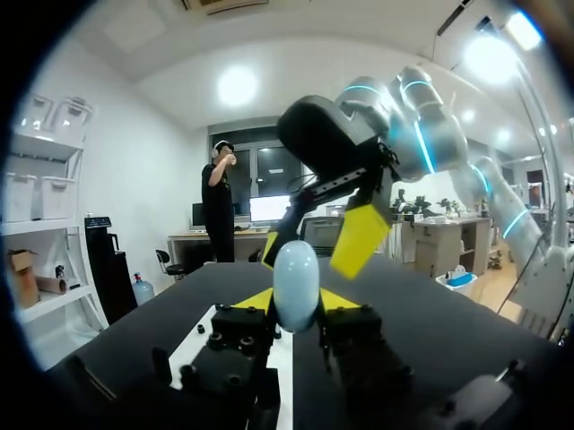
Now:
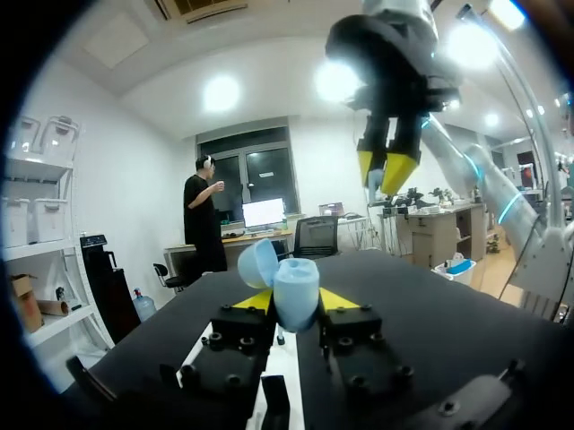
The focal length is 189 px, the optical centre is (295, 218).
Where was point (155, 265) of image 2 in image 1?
[158, 251]
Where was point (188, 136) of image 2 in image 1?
[201, 127]
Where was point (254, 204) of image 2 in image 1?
[261, 199]
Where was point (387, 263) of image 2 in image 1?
[390, 268]
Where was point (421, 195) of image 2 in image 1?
[429, 204]
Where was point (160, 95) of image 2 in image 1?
[175, 83]
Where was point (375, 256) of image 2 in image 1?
[378, 260]
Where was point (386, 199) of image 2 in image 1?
[393, 205]
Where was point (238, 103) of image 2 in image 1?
[253, 97]
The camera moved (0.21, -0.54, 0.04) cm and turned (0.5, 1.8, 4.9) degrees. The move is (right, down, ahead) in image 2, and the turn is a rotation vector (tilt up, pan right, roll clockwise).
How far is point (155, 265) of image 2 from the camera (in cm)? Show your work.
Match in image 1: (158, 251)
Lens distortion: too large to triangulate
Estimated depth ≈ 141.8 cm
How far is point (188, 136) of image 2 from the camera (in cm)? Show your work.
Match in image 1: (201, 127)
Lens distortion: too large to triangulate
Estimated depth ≈ 259.6 cm
